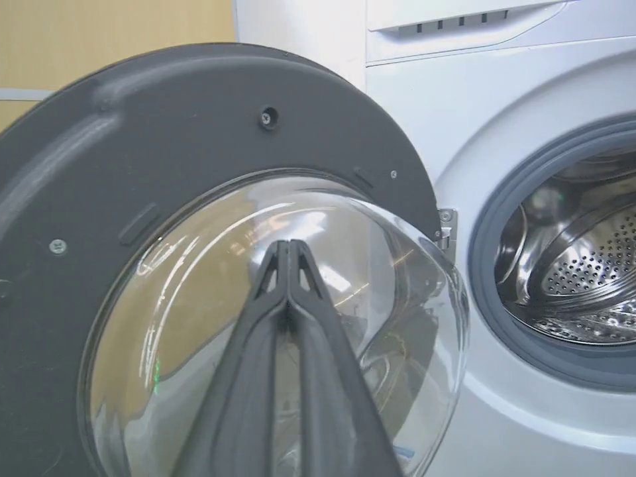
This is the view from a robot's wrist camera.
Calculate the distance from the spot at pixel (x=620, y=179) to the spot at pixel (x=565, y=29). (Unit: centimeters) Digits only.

46.6

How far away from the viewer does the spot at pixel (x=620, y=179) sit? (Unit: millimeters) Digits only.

635

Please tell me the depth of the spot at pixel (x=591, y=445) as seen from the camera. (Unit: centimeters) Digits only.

43.3

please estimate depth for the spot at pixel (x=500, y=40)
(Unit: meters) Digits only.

0.346

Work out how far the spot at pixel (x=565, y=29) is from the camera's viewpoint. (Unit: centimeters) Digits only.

32.4

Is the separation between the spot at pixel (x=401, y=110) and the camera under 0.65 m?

Yes

